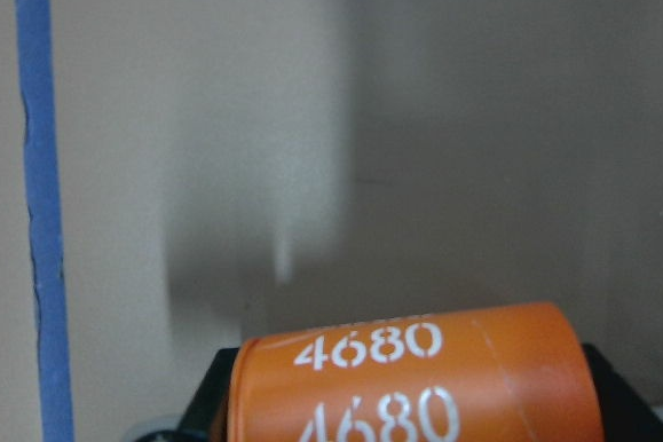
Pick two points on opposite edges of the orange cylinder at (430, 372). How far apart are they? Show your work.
True size ≈ 7.8 cm
Endpoints: (234, 372), (589, 372)
Size in pixels = 589 - 234 = 355 px
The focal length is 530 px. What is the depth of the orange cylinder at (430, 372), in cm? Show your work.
Distance from the camera = focal length · true size / size in pixels = 530 · 7.8 / 355 = 11.6 cm
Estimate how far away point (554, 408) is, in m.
0.109
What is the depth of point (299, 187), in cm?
15.5
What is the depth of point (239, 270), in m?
0.158
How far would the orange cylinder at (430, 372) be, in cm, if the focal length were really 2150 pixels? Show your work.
Distance from the camera = focal length · true size / size in pixels = 2150 · 7.8 / 355 = 47.2 cm
